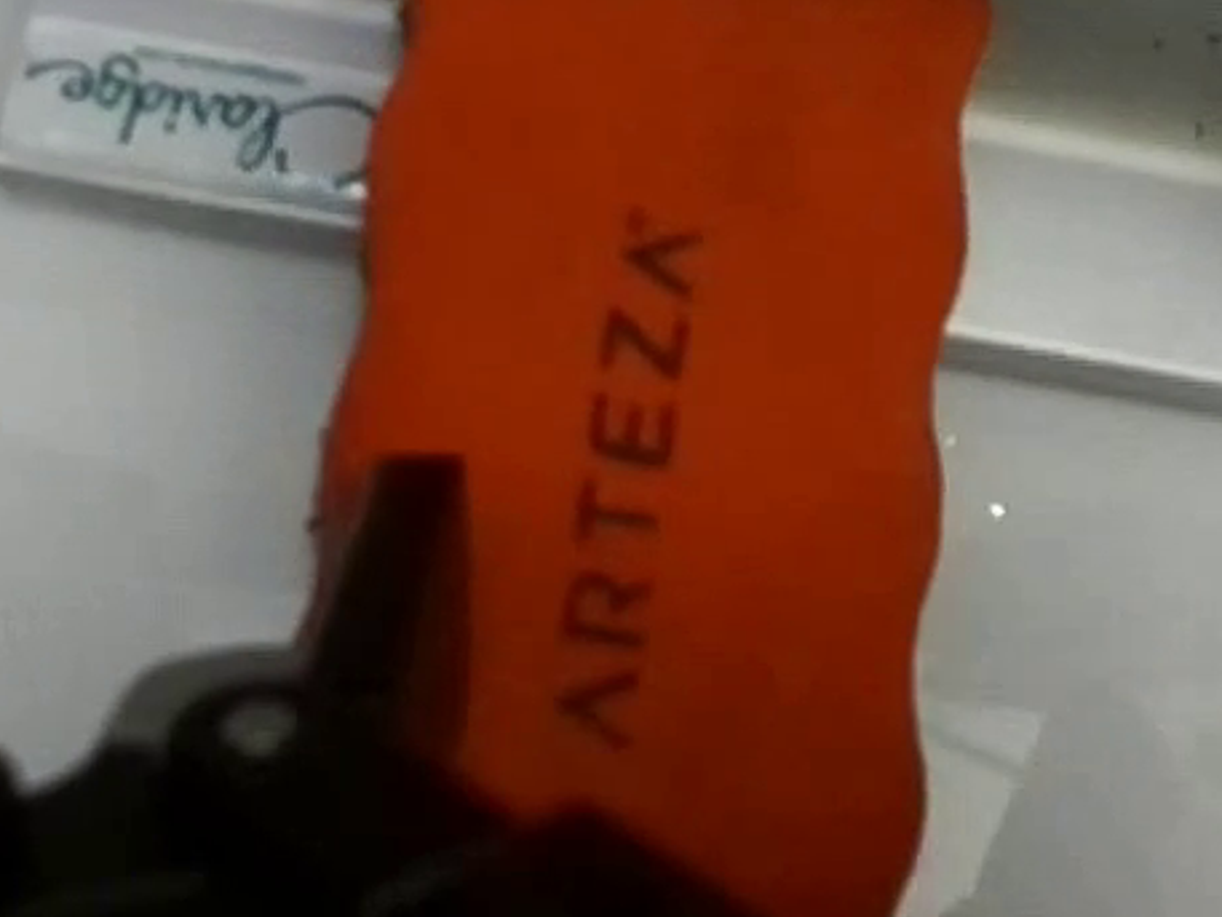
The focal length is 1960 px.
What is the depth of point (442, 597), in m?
0.141
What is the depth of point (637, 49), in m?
0.173
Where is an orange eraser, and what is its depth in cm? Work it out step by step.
Pixel: (661, 249)
Edge pixels: (351, 367), (938, 456)
Span in the image = sqrt((938 - 351)**2 + (456 - 367)**2) = 594 px
Real span ~ 5.0 cm
Depth = focal length * real span / span in the image = 1960 * 5.0 / 594 = 16.5 cm
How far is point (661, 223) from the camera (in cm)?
16.9
